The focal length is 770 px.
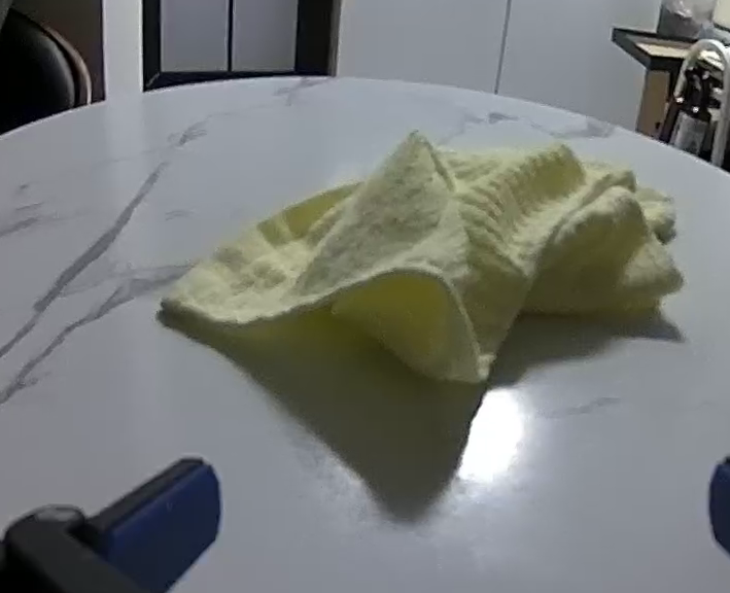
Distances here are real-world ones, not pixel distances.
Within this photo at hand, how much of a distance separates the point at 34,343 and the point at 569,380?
0.691 feet

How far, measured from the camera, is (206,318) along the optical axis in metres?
0.299

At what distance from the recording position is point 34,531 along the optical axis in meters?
0.090

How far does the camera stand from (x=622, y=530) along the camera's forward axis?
218 mm

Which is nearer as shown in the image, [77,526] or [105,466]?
[77,526]

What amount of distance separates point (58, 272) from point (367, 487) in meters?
0.185

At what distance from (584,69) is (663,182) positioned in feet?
6.155

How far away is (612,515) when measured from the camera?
0.735 ft

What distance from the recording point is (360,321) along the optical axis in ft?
0.892

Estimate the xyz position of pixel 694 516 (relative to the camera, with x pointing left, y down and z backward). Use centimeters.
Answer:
(-10.5, 7.2, -22.3)

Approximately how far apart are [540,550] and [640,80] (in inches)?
89.57

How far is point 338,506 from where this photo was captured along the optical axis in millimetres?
224

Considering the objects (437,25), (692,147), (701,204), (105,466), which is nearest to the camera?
(105,466)

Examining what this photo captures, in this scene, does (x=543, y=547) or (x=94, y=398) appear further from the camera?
(x=94, y=398)

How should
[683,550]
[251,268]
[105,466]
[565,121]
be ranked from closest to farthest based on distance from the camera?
[683,550]
[105,466]
[251,268]
[565,121]

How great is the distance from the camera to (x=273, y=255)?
1.135 feet

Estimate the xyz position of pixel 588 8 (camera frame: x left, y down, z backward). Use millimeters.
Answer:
(-645, -856, -2071)

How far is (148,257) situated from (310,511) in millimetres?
170

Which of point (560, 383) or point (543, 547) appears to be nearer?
point (543, 547)

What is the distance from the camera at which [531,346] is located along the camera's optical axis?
300 millimetres

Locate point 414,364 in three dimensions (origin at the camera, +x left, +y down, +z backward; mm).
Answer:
(-17, 24, -270)

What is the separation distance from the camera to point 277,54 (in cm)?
264.7

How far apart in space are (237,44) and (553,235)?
2534mm
